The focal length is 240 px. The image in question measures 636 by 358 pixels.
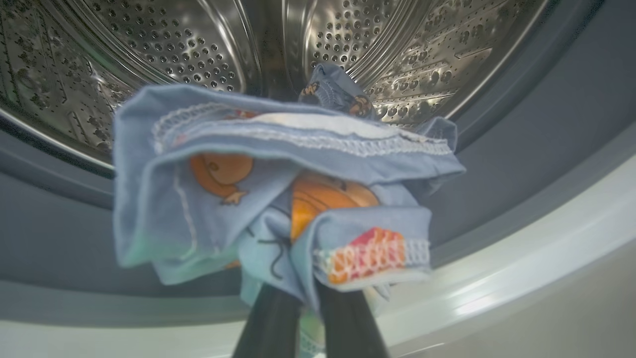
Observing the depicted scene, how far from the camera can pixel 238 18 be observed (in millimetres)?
315

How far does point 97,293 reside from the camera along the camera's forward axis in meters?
0.10

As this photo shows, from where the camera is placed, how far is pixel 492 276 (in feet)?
0.51

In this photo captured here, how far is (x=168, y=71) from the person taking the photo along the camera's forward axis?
330 millimetres

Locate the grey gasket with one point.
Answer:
(522, 148)

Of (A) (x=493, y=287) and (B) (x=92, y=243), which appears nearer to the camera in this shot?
(B) (x=92, y=243)

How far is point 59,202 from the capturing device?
113 mm

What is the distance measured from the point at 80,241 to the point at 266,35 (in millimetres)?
318

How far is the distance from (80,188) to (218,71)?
0.28 m

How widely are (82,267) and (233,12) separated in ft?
1.06

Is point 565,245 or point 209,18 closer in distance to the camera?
point 565,245

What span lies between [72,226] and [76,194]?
0.02 m

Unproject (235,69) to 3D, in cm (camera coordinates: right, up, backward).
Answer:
(-11.8, 15.2, -35.6)

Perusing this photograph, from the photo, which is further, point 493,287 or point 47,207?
point 493,287

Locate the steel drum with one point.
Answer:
(348,40)

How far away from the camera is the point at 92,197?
131 mm

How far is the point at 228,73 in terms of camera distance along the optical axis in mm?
357

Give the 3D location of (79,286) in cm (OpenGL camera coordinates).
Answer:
(-10.2, -4.9, -10.0)

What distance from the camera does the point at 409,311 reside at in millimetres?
176
